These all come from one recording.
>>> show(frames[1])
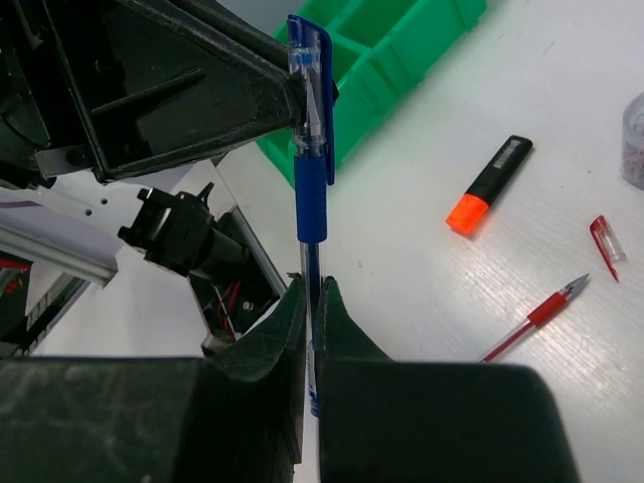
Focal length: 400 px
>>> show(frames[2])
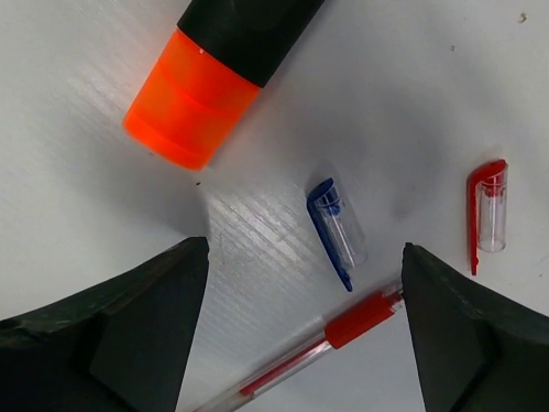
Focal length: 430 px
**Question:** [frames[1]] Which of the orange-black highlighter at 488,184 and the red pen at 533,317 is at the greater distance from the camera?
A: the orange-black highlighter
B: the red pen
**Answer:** A: the orange-black highlighter

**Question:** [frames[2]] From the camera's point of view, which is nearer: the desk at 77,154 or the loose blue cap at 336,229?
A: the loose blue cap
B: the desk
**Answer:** B: the desk

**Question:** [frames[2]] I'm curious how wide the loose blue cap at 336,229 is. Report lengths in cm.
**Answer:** 1.4cm

